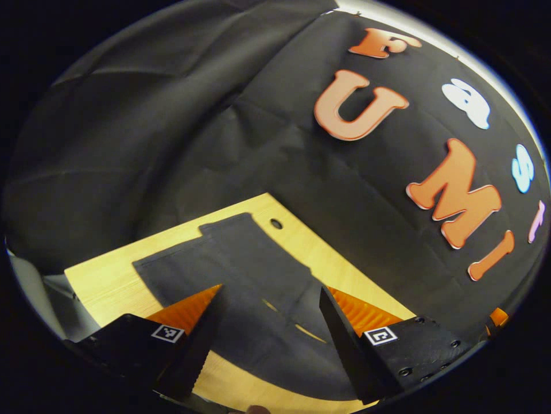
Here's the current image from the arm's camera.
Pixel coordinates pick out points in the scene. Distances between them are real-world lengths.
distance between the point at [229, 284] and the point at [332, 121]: 0.676 m
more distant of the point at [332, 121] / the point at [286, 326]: The point at [332, 121]
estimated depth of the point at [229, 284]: 0.369 m
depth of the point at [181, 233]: 0.410 m
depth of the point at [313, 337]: 0.332 m
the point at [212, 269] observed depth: 0.379 m
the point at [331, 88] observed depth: 0.541 m
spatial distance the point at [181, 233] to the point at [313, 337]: 0.439 m
